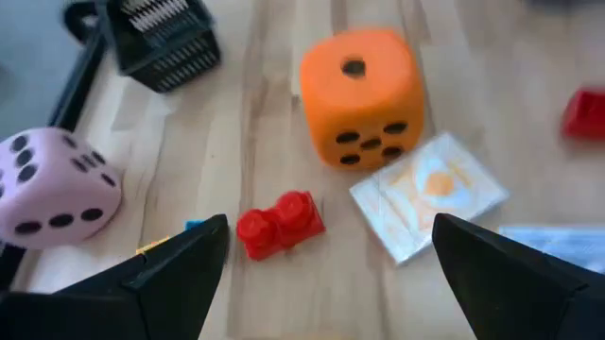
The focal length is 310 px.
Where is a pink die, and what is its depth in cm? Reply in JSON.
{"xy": [60, 183], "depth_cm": 24.3}
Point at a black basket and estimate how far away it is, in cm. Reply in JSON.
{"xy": [158, 29], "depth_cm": 41.3}
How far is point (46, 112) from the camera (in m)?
1.686
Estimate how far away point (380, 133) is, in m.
0.215
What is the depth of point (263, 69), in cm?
34.2
